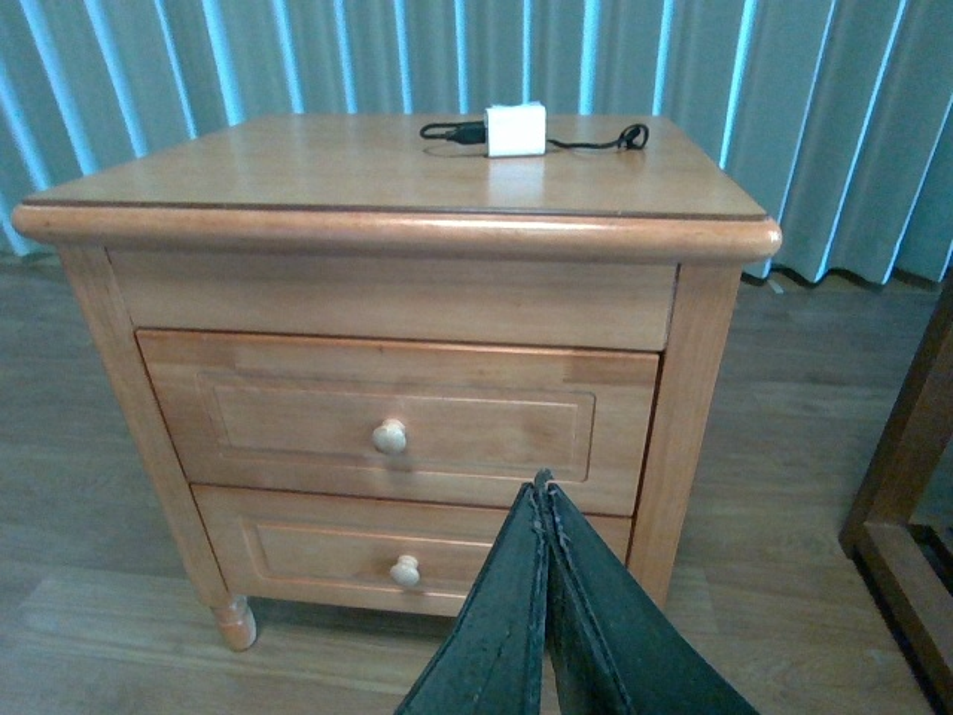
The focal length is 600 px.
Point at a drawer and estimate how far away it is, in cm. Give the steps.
Location: (265, 410)
Endpoints: (161, 406), (644, 435)
Apparent size = sqrt((644 - 161)**2 + (435 - 406)**2) = 484 px
Physical size ~ 36.7 cm
Depth = focal length * physical size / apparent size = 600 * 36.7 / 484 = 45.5 cm
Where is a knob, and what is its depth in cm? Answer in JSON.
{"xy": [405, 574], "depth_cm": 51.0}
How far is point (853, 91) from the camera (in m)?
1.280
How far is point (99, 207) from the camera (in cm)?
37.6
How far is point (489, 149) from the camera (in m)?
0.475
